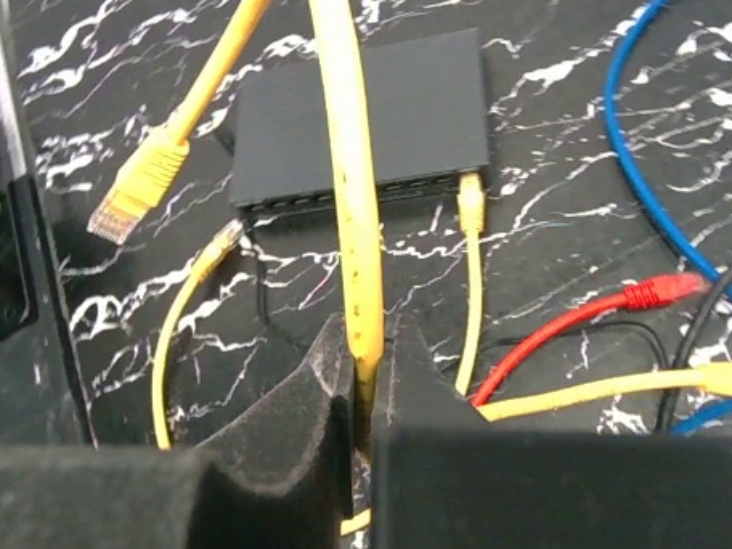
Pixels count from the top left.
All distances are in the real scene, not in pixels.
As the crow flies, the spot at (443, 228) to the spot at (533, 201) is 5.3 cm.
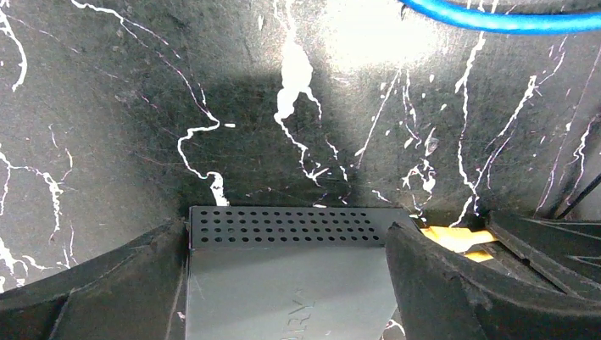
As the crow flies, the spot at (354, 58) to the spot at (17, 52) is 10.3 cm.
